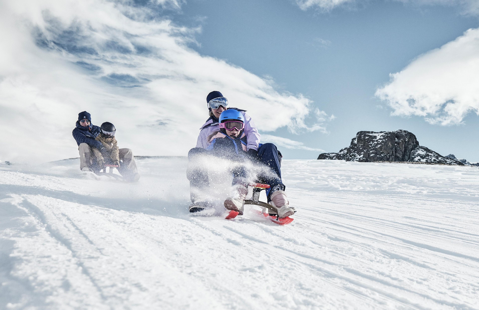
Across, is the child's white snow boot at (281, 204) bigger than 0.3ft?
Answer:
Yep.
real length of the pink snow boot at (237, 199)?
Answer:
0.8ft.
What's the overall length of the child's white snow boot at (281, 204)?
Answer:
0.8ft.
